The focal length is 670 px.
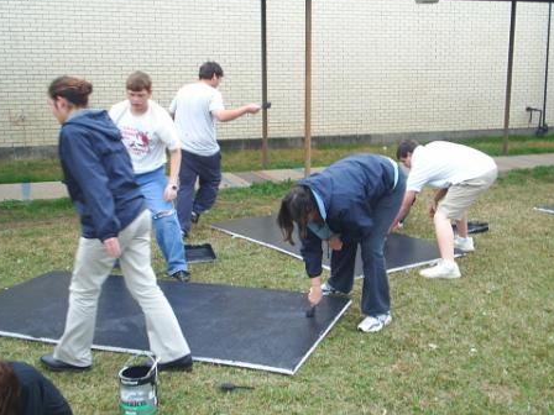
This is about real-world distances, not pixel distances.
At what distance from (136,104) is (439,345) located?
2607 millimetres

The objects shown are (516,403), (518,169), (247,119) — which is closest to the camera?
(516,403)

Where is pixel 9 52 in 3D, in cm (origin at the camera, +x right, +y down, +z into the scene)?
(-436, -253, 1114)

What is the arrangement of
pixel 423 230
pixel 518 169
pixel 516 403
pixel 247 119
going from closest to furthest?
pixel 516 403, pixel 423 230, pixel 518 169, pixel 247 119

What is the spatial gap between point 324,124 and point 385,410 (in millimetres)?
10318

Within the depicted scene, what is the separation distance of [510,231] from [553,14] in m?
9.57

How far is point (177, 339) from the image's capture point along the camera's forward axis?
3653 mm

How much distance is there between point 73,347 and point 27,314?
1.05 meters

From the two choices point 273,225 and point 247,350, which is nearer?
point 247,350

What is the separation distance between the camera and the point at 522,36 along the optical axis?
46.5 ft

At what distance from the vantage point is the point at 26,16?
438 inches

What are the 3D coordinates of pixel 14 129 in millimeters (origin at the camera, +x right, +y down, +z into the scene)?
(-4379, -1311, 11424)

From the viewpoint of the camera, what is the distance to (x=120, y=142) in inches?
135

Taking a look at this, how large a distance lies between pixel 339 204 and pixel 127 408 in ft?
4.80

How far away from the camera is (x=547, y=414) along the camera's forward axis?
319cm

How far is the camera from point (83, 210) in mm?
3321

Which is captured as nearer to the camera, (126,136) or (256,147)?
(126,136)

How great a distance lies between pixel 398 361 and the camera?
380 centimetres

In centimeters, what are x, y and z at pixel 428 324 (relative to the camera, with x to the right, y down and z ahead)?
(98, 75, 431)

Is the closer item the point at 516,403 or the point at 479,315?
the point at 516,403

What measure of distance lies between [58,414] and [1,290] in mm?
2690

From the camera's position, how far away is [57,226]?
7.08 metres

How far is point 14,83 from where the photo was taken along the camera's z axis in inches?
444
